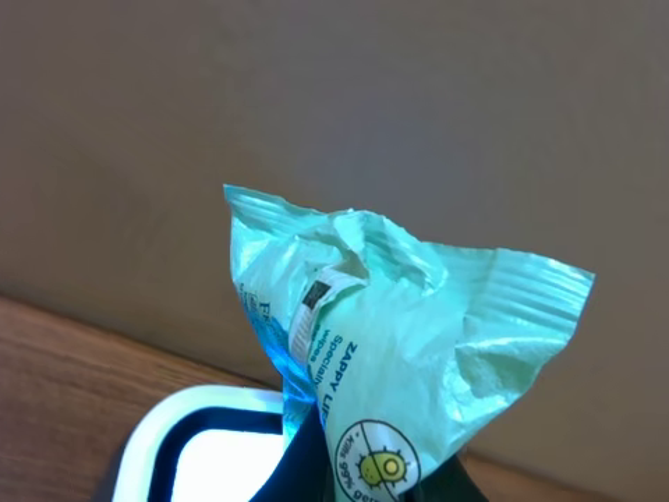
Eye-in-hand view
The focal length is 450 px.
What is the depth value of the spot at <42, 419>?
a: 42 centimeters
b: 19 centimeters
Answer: b
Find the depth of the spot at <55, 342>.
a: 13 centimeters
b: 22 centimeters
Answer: b
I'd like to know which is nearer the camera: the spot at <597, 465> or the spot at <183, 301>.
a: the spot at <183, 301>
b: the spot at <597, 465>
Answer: a
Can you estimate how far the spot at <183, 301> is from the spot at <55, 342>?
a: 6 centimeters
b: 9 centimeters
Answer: a
